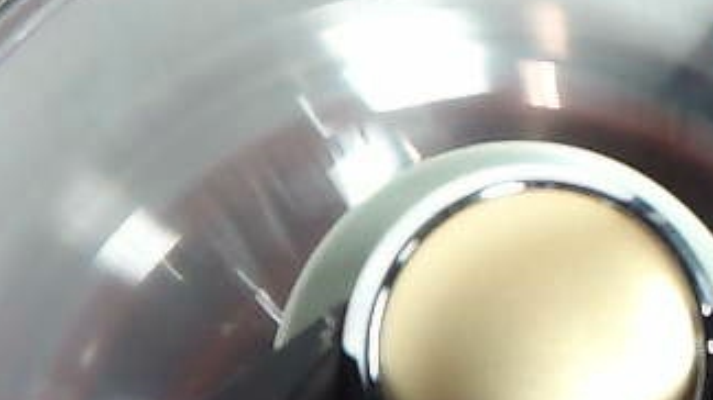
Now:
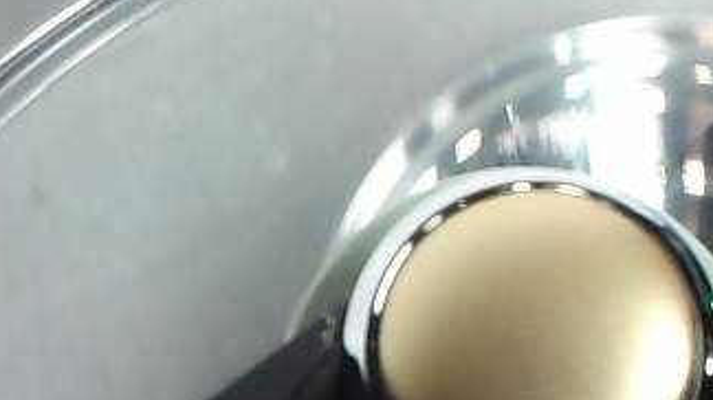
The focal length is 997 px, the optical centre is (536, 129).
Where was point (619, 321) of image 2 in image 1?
moved
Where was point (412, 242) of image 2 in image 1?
moved
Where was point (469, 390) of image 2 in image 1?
moved
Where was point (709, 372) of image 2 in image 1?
moved
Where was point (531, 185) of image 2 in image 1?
moved
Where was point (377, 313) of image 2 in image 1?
moved
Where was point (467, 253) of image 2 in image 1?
moved
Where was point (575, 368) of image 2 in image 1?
moved
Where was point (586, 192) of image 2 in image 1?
moved
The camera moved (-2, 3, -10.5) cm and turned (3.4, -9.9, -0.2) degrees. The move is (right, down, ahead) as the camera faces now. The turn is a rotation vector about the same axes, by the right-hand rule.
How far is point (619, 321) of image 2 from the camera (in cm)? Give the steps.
Match in image 1: it moved, so can't triangulate
Estimated depth ≈ 10.8 cm
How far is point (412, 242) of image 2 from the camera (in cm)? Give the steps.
Match in image 1: it moved, so can't triangulate
Estimated depth ≈ 11.2 cm
